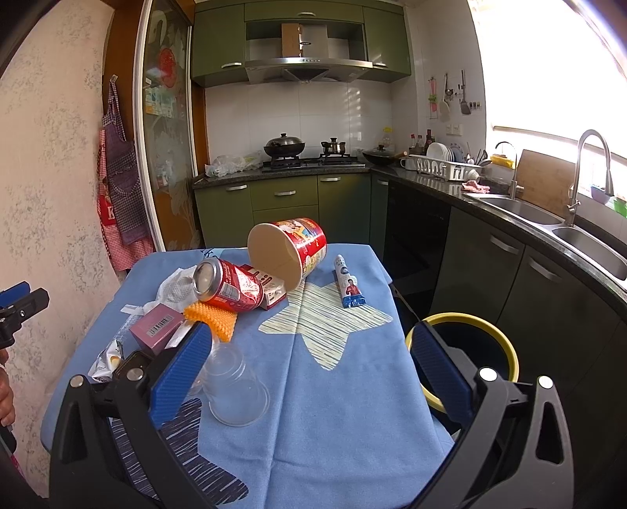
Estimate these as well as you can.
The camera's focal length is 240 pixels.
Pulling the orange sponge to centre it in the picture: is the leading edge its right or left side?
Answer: Right
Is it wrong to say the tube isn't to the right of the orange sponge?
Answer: Yes
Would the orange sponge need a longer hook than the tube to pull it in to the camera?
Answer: No
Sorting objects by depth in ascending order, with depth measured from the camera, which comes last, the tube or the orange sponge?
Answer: The tube
